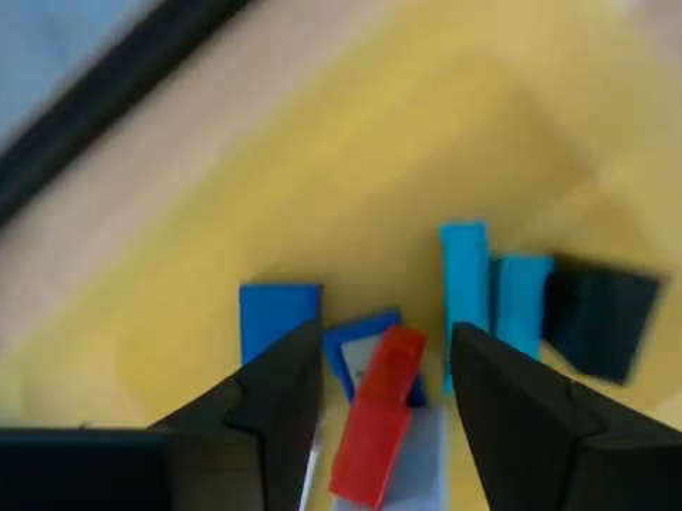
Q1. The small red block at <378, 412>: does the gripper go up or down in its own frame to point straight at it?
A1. down

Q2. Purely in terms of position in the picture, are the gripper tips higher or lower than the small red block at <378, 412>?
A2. higher

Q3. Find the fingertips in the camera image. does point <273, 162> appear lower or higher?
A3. higher

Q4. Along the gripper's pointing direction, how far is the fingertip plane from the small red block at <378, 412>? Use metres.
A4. 0.009

